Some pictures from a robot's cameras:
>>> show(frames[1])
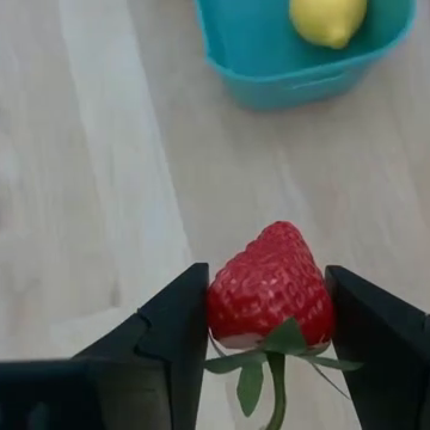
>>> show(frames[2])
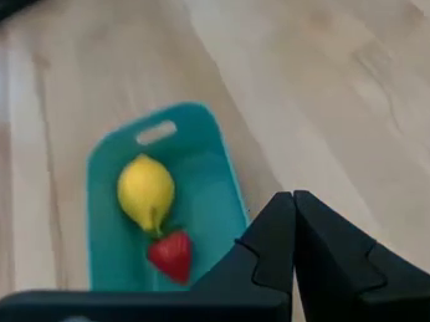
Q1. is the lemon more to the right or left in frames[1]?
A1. right

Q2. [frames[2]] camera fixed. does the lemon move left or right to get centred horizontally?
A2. right

